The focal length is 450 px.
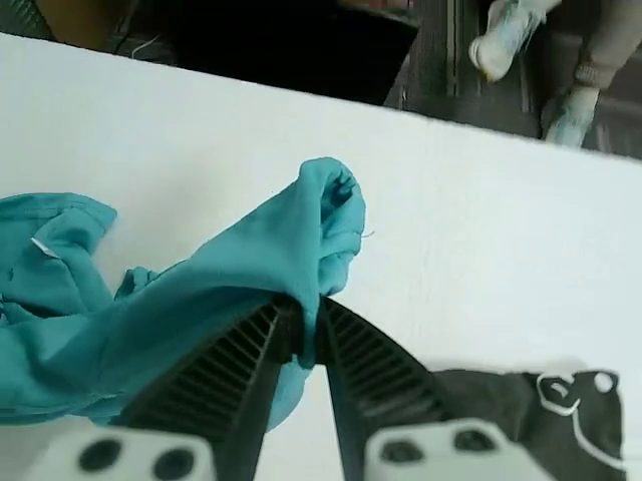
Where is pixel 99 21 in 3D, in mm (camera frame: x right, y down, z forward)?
(-589, -561, 1157)

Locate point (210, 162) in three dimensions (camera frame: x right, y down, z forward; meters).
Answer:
(-0.092, -0.060, 0.346)

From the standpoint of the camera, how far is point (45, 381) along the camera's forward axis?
0.751 ft

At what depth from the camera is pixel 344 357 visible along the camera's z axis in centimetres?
10.6

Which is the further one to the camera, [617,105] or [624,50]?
[617,105]

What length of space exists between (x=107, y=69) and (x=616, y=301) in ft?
1.45

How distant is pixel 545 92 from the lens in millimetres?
1397

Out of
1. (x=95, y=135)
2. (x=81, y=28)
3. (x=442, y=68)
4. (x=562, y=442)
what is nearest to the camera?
(x=562, y=442)

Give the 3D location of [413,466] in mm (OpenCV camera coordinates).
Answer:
(13, 36, 72)

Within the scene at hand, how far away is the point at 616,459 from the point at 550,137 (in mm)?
1167

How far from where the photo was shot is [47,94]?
1.140ft

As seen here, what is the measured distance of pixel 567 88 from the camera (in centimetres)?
141.2

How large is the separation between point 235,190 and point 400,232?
12.9 cm

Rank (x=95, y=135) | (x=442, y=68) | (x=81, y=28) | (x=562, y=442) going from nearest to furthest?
(x=562, y=442)
(x=95, y=135)
(x=81, y=28)
(x=442, y=68)

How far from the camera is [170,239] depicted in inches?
12.45

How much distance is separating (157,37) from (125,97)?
3.304 feet

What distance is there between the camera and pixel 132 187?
0.33 metres

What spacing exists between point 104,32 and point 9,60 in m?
0.98

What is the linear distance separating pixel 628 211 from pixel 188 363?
404 millimetres

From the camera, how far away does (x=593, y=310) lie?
1.129 feet

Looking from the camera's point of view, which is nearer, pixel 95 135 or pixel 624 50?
pixel 95 135

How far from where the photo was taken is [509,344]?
1.060ft

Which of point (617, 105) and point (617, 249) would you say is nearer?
point (617, 249)
